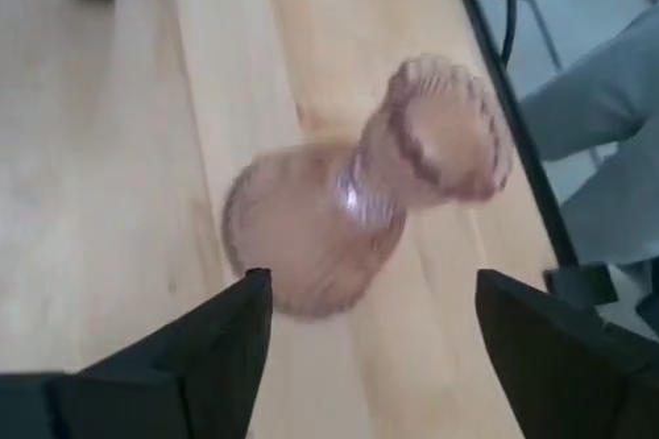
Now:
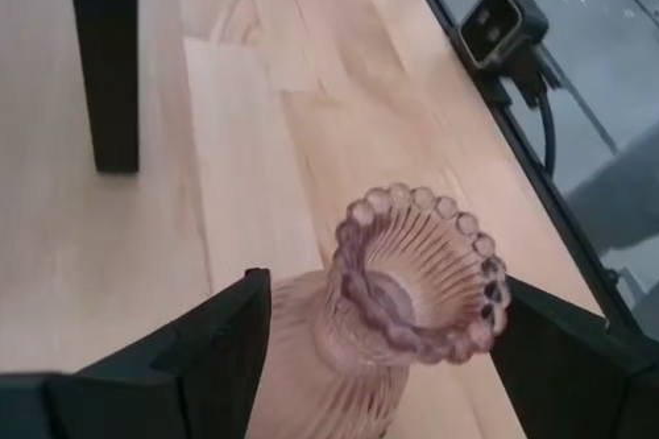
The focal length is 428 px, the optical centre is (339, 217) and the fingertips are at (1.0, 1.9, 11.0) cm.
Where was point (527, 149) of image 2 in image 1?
[489, 37]
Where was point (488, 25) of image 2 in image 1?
out of view
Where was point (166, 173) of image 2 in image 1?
[144, 0]
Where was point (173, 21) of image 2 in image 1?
out of view
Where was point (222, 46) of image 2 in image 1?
out of view
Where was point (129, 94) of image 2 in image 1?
out of view
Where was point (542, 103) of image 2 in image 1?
out of view
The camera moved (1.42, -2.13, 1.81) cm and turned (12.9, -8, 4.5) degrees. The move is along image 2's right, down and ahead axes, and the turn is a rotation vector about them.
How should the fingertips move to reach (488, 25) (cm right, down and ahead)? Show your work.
Same point in image 1: out of view, so can't triangulate
Estimated depth: about 28.7 cm
Right of the camera: about 10.1 cm
Down from the camera: about -13.0 cm
Offset = (right, down, depth) - fingertips = (10.1, -13.0, 28.7) - (1.0, 1.9, 11.0) = (9.1, -14.9, 17.7) cm
Would the fingertips close on that exact spot? no
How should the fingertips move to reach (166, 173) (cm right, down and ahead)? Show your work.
Same point in image 1: (144, 0)
Lens distortion: small
Without the rotation = (144, 0) rotated by (-12.9, 8, -4.5) degrees = (213, 129)
Shift in x = 213 - 166 = 47 px
Pixels from centre = 213 - 339 = -126 px
Depth = (focal length * move right - pixels from centre * move ahead) / shift = (428 * 1.42 - (-126) * 1.81) / 47 = (607.76 - (-228.06)) / 47 = 835.82 / 47 = 17.8 cm
Right of the camera = (x - centre x) * depth / focal length = (166 - 339) * 17.8 / 428 = -7.2 cm
Down from the camera = (y - centre y) * depth / focal length = (173 - 217) * 17.8 / 428 = -1.8 cm
Offset = (right, down, depth) - fingertips = (-7.2, -1.8, 17.8) - (1.0, 1.9, 11.0) = (-8.2, -3.7, 6.8) cm
Would the fingertips close on that exact spot? no
